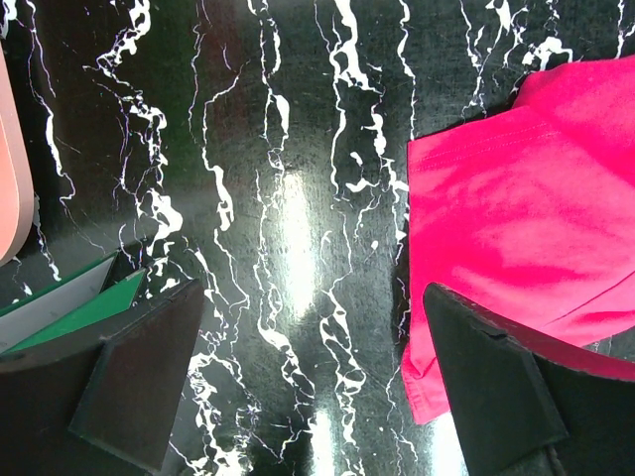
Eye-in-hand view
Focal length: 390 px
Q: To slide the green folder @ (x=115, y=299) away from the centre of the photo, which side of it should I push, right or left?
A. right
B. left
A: A. right
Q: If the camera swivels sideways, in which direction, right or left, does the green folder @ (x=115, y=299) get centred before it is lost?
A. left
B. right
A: A. left
